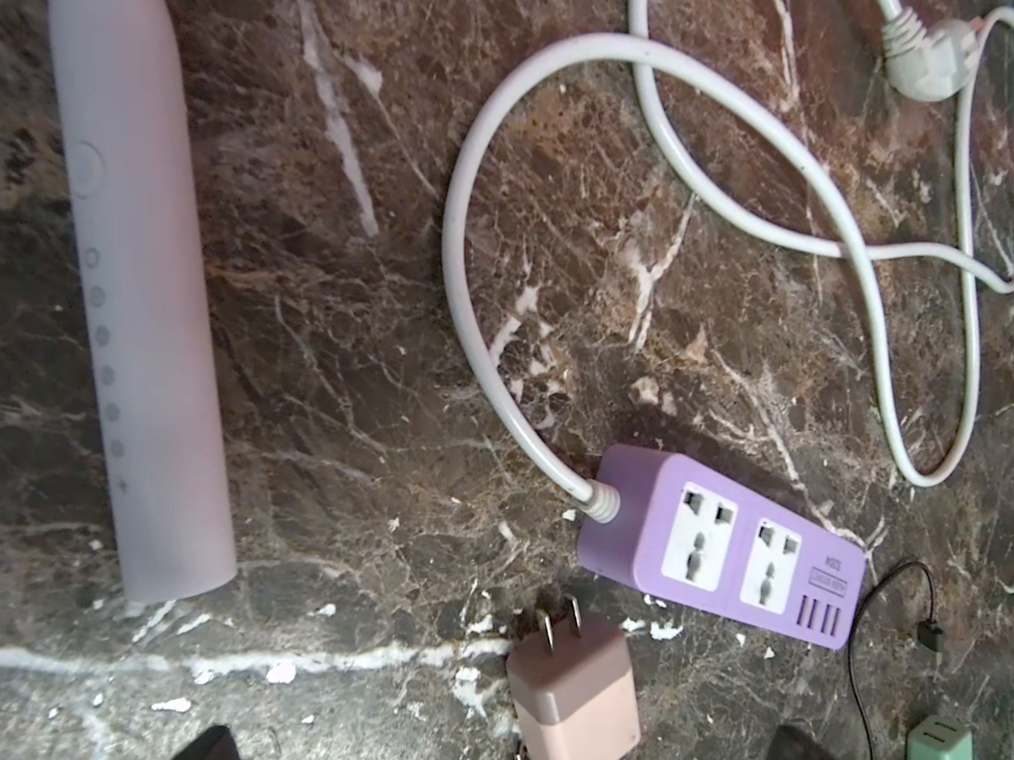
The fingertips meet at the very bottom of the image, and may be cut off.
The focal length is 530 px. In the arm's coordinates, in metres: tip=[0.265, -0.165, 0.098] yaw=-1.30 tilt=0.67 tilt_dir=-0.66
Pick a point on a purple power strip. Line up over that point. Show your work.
Purple power strip: at (723, 549)
Going straight down, the gripper lands at: (352, 602)
Offset right in the picture ≈ 0.136 m
Offset up in the picture ≈ 0.004 m
Picture right, in the arm's axes = (cos(yaw), sin(yaw)) = (cos(-1.30), sin(-1.30)) = (0.267, -0.964)
Picture up, in the arm's axes = (-sin(yaw), cos(yaw)) = (0.964, 0.267)
Move = offset right × picture right + offset up × picture up = 0.136 × (0.267, -0.964) + 0.004 × (0.964, 0.267) = (0.040, -0.130) m
Goal = tip + move = (0.265, -0.165) + (0.040, -0.130) = (0.305, -0.295) m
Distance to move = √(0.040² + (-0.130)²) = 0.136 m
Lined up already (within 0.02 m)? 0.136 ≥ 0.02, so no
